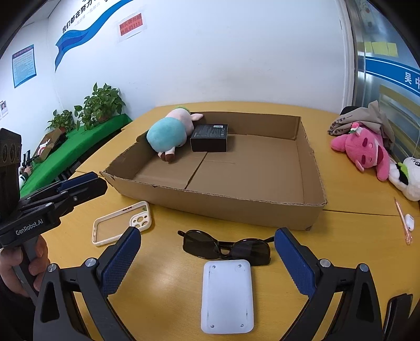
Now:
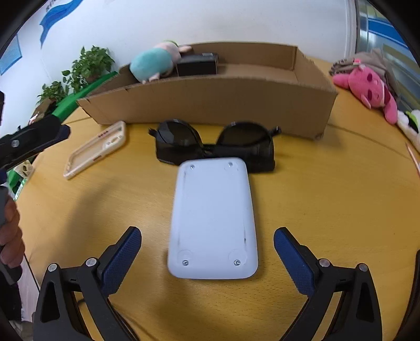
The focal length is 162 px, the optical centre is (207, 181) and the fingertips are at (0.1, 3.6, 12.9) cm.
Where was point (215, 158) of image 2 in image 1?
[229, 259]
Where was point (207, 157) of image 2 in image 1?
[223, 259]
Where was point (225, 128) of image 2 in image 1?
[237, 241]
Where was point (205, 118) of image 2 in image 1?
[219, 215]
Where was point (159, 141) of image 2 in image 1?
[186, 240]
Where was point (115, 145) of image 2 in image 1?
[142, 228]
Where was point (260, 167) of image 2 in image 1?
[259, 262]
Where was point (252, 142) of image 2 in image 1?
[254, 247]
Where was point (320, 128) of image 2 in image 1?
[310, 224]
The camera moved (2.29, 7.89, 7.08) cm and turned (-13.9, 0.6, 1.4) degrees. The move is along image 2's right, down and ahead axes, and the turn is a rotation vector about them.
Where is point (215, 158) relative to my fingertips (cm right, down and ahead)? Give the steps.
Same point in image 1: (229, 259)
Lens distortion: too large to triangulate
Estimated depth ~ 16.4 cm
Right of the camera = (x - centre x) * depth / focal length = (215 - 207) * 16.4 / 162 = 0.8 cm
Down from the camera = (y - centre y) * depth / focal length = (158 - 181) * 16.4 / 162 = -2.3 cm
Offset = (right, down, depth) - fingertips = (0.8, -2.3, 16.4) - (0.1, 3.6, 12.9) = (0.7, -5.9, 3.5) cm
If I closed now, would that point be between the fingertips? no
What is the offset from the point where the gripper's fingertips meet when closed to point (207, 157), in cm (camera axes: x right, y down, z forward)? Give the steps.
Same point in image 1: (223, 259)
Lens distortion: too large to triangulate
Estimated depth ~ 16.5 cm
Right of the camera = (x - centre x) * depth / focal length = (207 - 207) * 16.5 / 162 = 0.0 cm
Down from the camera = (y - centre y) * depth / focal length = (157 - 181) * 16.5 / 162 = -2.4 cm
Offset = (right, down, depth) - fingertips = (0.0, -2.4, 16.5) - (0.1, 3.6, 12.9) = (-0.1, -6.0, 3.6) cm
If I closed now, would that point be between the fingertips? no
